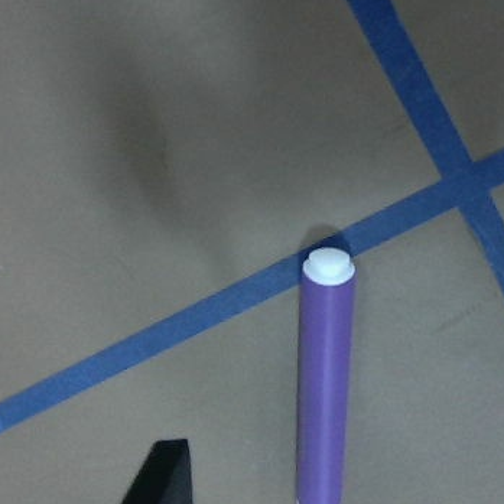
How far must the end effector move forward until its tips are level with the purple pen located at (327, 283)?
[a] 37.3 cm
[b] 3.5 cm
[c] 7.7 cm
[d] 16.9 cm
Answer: [b] 3.5 cm
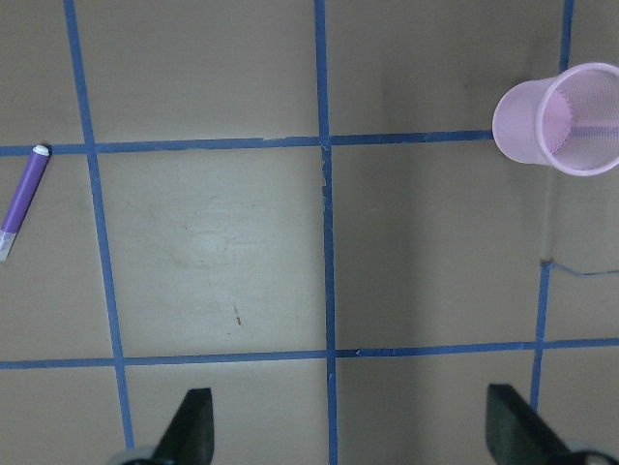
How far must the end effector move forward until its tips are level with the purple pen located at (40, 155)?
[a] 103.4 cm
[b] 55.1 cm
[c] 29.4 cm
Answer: [c] 29.4 cm
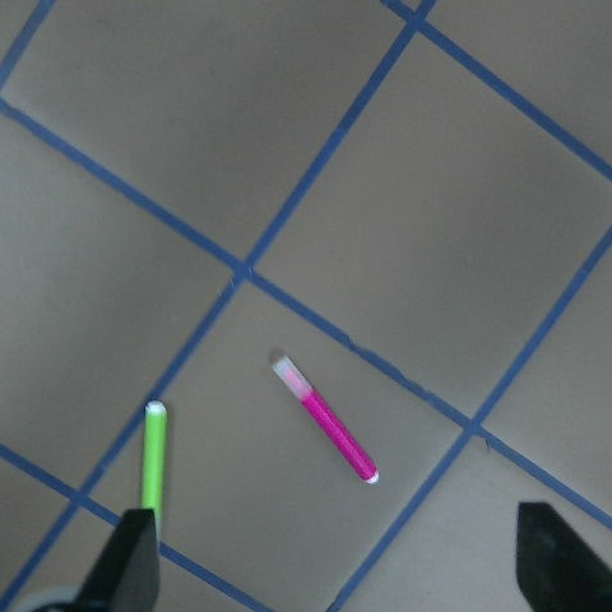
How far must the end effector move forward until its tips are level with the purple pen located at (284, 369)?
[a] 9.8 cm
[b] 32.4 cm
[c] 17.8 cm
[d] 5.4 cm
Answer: [b] 32.4 cm
